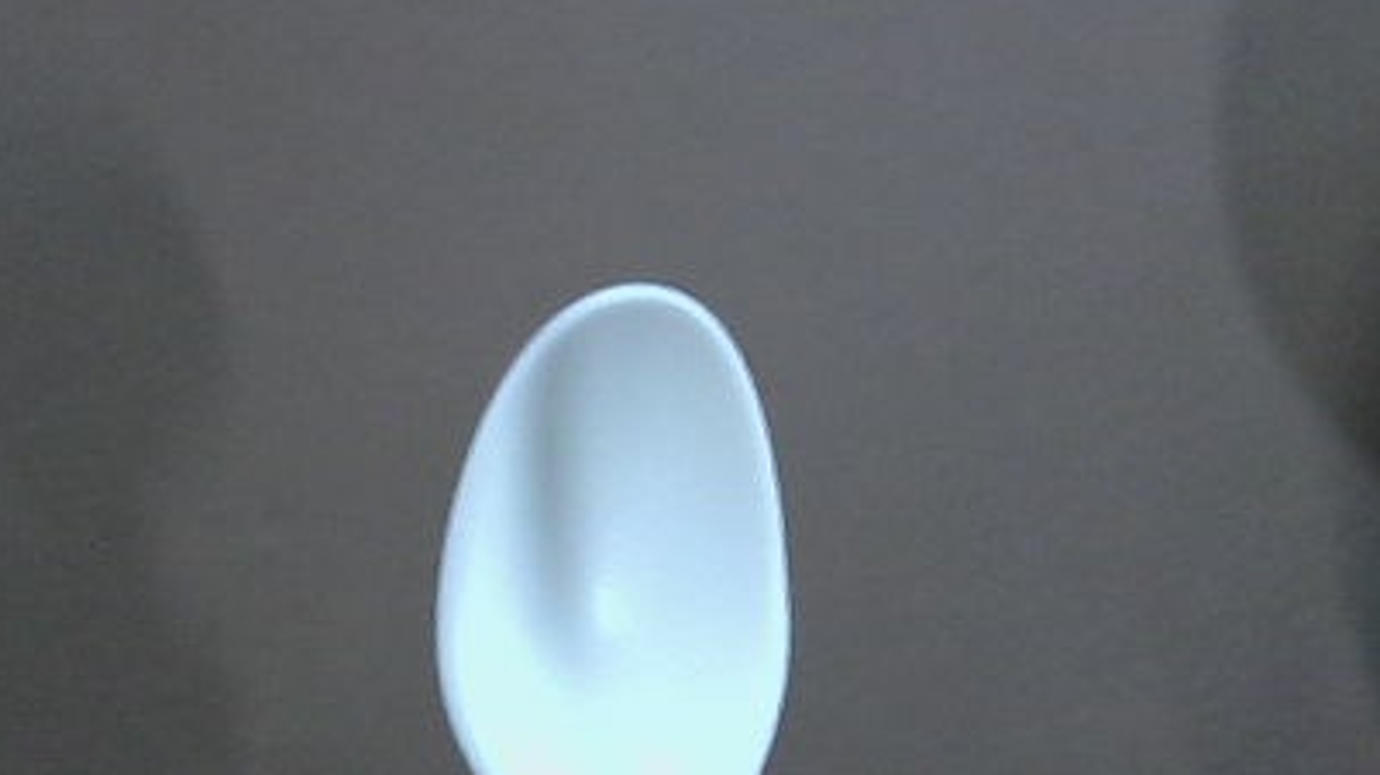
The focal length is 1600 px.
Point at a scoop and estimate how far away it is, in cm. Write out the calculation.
Pixel: (566, 642)
Edges: (445, 700), (779, 700)
Size in pixels = 779 - 445 = 334 px
Actual size ≈ 3.1 cm
Depth = focal length * actual size / size in pixels = 1600 * 3.1 / 334 = 14.9 cm
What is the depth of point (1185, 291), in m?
0.269
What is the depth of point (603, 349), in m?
0.148
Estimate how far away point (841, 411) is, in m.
0.260
